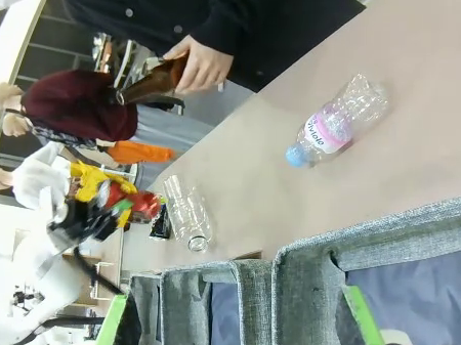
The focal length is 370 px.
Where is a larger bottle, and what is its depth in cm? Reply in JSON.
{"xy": [360, 104], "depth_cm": 41.7}
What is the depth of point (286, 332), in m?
0.423
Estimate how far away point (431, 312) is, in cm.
32.1
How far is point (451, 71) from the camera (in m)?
0.336
